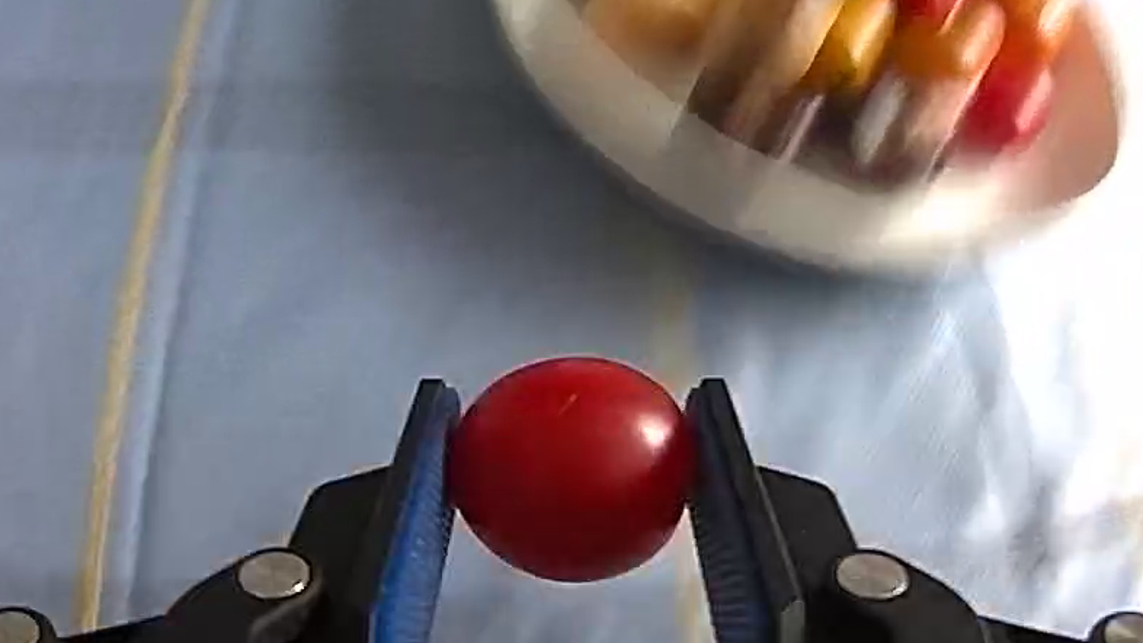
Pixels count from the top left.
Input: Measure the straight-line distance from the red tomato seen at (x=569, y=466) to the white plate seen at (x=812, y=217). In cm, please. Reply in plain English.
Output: distance from the red tomato seen at (x=569, y=466) to the white plate seen at (x=812, y=217) is roughly 15.7 cm
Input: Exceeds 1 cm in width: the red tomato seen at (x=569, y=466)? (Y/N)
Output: Y.
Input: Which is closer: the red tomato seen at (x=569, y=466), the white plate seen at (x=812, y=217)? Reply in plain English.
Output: Between the red tomato seen at (x=569, y=466) and the white plate seen at (x=812, y=217), the one closer to the camera is the red tomato.
